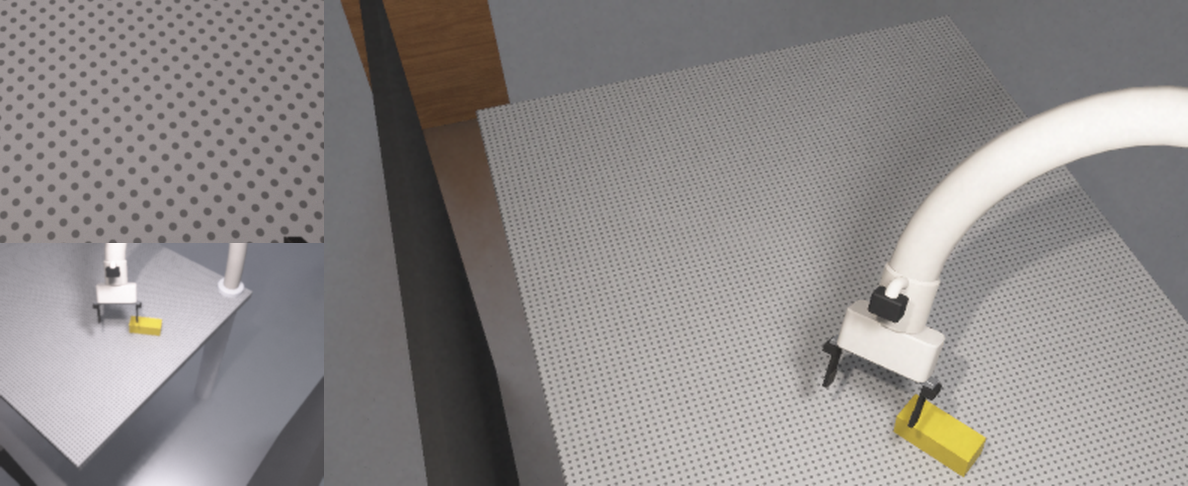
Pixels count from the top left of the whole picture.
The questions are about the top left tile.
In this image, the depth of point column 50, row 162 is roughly 23 cm.
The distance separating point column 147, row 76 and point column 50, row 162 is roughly 8 cm.
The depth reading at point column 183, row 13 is 27 cm.
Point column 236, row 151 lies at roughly 23 cm from the camera.
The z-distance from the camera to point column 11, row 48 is 25 cm.
